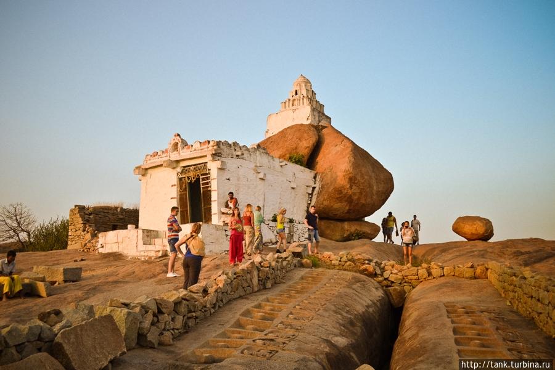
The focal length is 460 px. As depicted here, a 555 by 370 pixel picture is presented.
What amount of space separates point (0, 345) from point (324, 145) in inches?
769

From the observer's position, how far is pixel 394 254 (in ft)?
63.4

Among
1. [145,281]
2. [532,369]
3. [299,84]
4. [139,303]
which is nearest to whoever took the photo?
[532,369]

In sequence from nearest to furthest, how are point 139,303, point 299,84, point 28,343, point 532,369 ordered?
point 28,343
point 532,369
point 139,303
point 299,84

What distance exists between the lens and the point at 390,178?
23391 millimetres

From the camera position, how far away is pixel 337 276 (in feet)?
40.3

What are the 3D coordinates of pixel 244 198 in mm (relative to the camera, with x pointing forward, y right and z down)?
(17375, -1244, 500)

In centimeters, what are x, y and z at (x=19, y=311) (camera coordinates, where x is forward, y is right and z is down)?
(877, -491, 241)

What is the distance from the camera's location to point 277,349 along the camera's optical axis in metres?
6.57

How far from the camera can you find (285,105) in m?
28.6

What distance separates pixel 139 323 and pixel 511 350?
5.31 metres

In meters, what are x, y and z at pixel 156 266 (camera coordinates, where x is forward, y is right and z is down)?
(12.88, -3.39, 2.27)

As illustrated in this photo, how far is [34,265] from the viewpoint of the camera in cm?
1509

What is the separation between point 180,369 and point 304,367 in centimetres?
160

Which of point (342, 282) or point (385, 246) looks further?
point (385, 246)

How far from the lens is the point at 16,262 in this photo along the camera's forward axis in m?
15.6

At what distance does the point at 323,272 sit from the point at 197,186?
7790mm

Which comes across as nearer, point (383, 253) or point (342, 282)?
point (342, 282)

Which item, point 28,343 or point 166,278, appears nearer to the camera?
point 28,343

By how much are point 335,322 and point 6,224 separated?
18.9 meters

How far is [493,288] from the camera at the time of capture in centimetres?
1106

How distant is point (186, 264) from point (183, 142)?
9.14m

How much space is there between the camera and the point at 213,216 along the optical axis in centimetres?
1611
